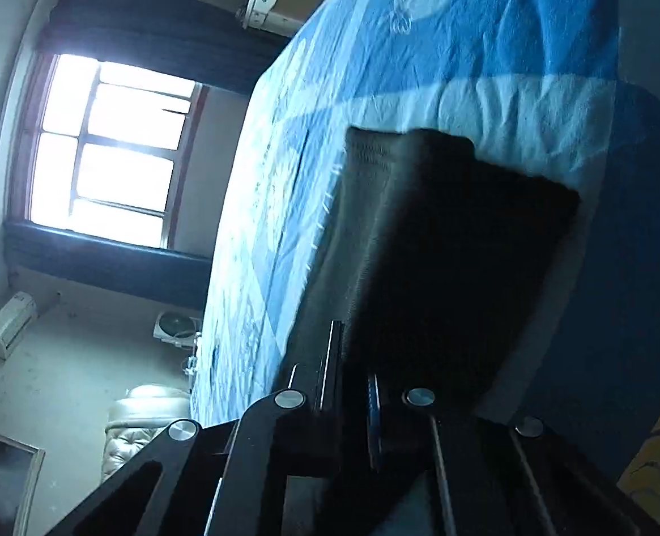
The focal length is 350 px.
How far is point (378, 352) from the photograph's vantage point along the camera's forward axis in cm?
11.6

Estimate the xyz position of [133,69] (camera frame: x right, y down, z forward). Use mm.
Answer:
(-1942, -1838, 2541)

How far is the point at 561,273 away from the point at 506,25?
0.328ft

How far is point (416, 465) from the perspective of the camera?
0.231 ft

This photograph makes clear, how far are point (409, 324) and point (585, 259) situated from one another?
5.9 cm

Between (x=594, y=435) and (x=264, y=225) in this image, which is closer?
(x=594, y=435)

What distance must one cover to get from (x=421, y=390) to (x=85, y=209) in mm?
3757

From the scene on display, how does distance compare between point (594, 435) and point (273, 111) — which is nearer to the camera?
point (594, 435)

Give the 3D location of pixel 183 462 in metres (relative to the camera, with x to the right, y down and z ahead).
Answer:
(-0.032, 0.042, 0.061)

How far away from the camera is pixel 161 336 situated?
8.871 feet

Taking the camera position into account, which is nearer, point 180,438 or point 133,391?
point 180,438

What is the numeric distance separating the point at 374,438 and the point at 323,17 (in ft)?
1.796

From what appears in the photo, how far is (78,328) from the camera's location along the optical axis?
261.0cm

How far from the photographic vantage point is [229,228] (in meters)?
1.050

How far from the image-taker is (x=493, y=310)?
0.328ft

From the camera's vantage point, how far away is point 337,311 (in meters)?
0.198

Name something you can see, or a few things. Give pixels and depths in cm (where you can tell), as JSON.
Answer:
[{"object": "pants", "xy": [441, 249], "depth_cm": 10.3}, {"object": "window", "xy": [107, 152]}]

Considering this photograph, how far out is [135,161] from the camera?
2872 mm
